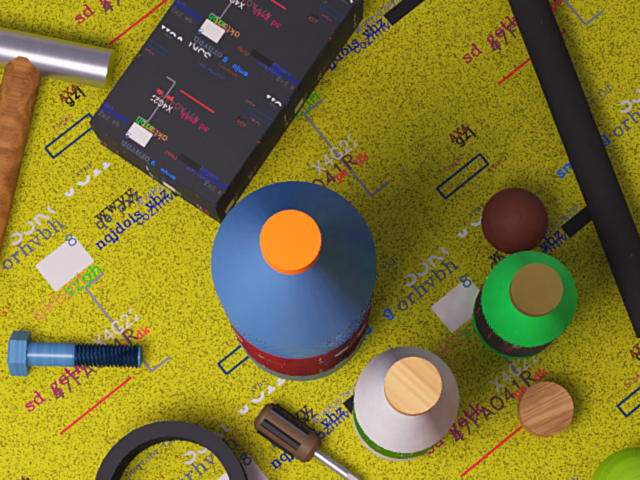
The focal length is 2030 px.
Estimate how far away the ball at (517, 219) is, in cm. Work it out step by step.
Real size ≈ 4.1 cm
Edge pixels: (482, 227), (547, 213)
Size in pixels = √((547 − 482)² + (227 − 213)²) = 66 px
Distance = focal length × real size / size in pixels = 2030 × 4.1 / 66 = 126.1 cm
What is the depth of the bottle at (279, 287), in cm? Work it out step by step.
Real size ≈ 8.6 cm
Edge pixels: (226, 312), (374, 245)
Size in pixels = √((374 − 226)² + (312 − 245)²) = 162 px
Distance = focal length × real size / size in pixels = 2030 × 8.6 / 162 = 107.8 cm
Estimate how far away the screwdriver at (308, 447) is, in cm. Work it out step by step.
Real size ≈ 1.9 cm
Edge pixels: (299, 460), (318, 435)
Size in pixels = √((318 − 299)² + (460 − 435)²) = 31 px
Distance = focal length × real size / size in pixels = 2030 × 1.9 / 31 = 124.4 cm
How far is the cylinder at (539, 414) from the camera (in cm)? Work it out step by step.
Real size ≈ 3.5 cm
Edge pixels: (525, 429), (564, 390)
Size in pixels = √((564 − 525)² + (429 − 390)²) = 55 px
Distance = focal length × real size / size in pixels = 2030 × 3.5 / 55 = 129.2 cm
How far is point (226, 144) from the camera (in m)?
1.251
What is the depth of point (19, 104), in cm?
130.3
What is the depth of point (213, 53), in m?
1.260
